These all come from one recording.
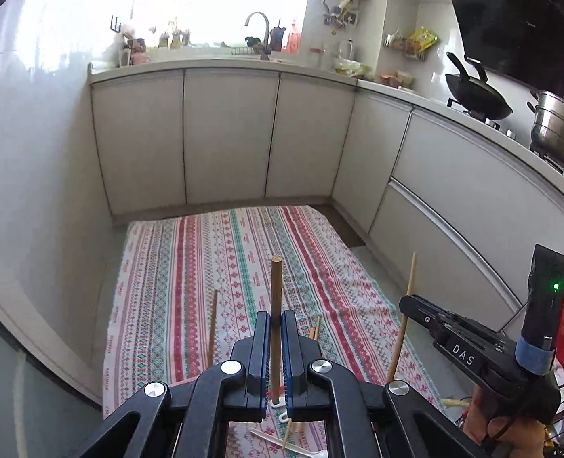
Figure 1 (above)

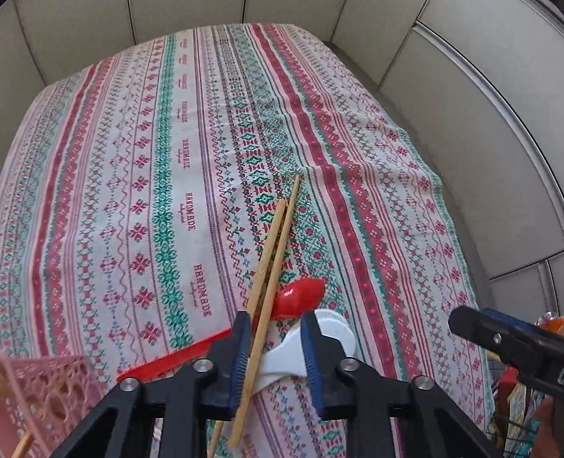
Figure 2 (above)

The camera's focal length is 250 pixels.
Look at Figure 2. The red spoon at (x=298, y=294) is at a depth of 19 centimetres.
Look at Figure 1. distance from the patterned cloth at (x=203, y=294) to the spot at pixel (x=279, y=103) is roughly 89 centimetres
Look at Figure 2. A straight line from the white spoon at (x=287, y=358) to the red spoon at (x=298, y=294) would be 5 centimetres long.
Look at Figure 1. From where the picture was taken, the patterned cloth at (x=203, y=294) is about 49 centimetres away.
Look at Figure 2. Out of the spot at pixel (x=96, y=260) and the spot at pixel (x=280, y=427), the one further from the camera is the spot at pixel (x=96, y=260).
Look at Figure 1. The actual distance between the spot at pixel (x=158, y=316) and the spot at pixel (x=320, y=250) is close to 43 centimetres.
